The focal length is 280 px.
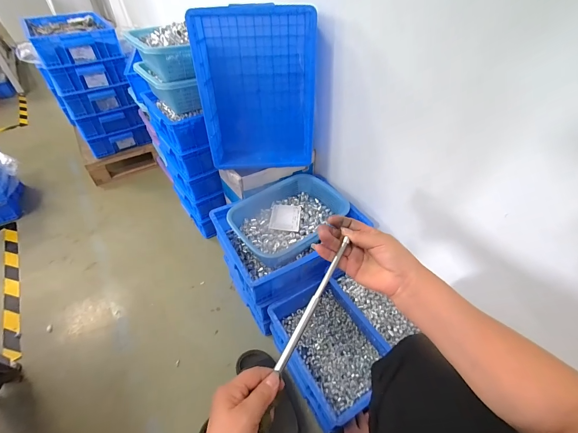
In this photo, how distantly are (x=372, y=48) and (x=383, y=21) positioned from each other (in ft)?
0.172

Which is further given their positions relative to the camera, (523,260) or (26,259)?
(26,259)

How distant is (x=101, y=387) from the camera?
785mm

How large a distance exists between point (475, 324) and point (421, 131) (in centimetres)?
46.4

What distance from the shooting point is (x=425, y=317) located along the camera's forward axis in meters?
0.350

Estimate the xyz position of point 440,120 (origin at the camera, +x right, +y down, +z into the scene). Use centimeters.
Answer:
(32.7, -20.8, 60.0)

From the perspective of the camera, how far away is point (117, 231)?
46.92 inches

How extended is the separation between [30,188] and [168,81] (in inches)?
41.35

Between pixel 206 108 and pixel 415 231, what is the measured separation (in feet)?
2.146

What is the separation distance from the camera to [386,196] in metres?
0.765

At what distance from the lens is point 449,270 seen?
683 millimetres

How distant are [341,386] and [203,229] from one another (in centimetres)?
76.2

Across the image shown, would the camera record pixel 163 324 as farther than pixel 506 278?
Yes

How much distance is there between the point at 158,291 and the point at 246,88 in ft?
2.502

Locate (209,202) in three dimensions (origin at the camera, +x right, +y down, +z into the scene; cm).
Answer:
(-30.4, -5.2, 106.2)

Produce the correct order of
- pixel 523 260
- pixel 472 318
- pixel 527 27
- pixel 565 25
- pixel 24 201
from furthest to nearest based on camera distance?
1. pixel 24 201
2. pixel 523 260
3. pixel 527 27
4. pixel 565 25
5. pixel 472 318

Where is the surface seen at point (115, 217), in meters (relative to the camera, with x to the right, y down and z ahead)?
(-0.791, 0.003, 1.269)

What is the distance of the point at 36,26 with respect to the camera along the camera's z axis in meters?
1.181

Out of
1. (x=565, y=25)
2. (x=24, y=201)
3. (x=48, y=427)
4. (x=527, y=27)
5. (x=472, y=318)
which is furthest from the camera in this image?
(x=24, y=201)

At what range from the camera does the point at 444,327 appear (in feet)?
1.094

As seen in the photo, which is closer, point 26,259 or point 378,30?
point 378,30

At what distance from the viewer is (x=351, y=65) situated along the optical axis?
680 millimetres

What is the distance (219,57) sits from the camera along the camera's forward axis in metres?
0.776
